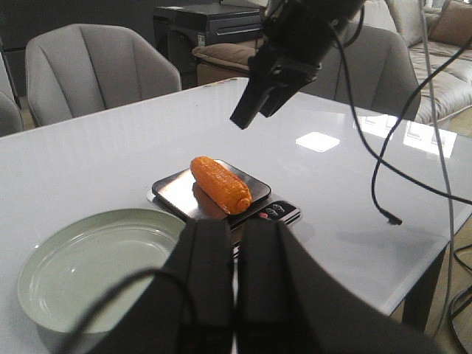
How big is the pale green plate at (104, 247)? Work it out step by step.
Physical size ≈ 19.1 cm
Edge pixels: (24, 309), (161, 211)
Apparent size = √((161 − 24)² + (309 − 211)²) = 168 px
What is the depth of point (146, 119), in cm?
88.1
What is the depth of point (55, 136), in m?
0.797
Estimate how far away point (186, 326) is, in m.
0.071
